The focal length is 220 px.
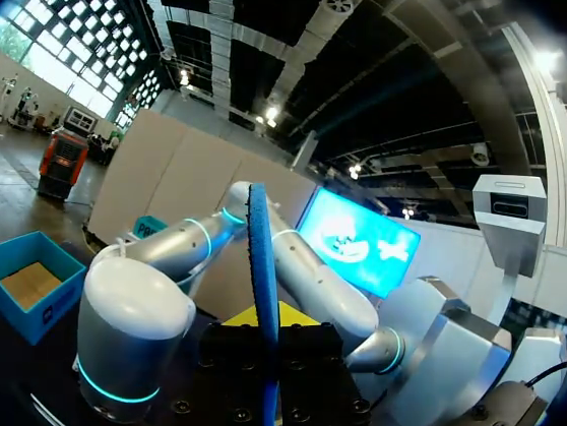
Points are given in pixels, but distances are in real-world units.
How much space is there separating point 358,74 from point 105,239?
576.1 centimetres

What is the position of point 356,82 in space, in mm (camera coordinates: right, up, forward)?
(1820, 3207, 4384)

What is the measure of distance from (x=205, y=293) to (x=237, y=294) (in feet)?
1.129

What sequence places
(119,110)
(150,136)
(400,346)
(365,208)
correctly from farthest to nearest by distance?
(119,110)
(150,136)
(365,208)
(400,346)

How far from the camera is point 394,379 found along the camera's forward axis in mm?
341

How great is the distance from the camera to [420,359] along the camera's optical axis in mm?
301

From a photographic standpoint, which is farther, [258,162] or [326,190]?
[258,162]

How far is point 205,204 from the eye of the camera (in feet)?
6.964

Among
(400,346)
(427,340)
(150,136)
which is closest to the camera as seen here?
(427,340)

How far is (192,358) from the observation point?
0.612 m

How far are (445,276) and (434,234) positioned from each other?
0.671m

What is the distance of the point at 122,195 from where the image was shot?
78.82 inches

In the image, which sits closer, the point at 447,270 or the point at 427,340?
the point at 427,340

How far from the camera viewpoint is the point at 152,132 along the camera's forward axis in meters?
2.050

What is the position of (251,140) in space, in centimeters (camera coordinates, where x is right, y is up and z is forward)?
(-122.5, 282.3, 799.9)

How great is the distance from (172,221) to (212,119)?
7.041 meters

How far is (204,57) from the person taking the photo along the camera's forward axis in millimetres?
5678

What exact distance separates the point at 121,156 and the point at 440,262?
4.098m

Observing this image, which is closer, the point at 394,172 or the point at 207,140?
the point at 207,140

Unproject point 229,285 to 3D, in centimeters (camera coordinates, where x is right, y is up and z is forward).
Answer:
(-56.5, -75.5, 211.1)

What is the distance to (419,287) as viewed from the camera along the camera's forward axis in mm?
440

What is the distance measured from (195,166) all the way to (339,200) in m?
1.510

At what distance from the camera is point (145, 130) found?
6.667 feet
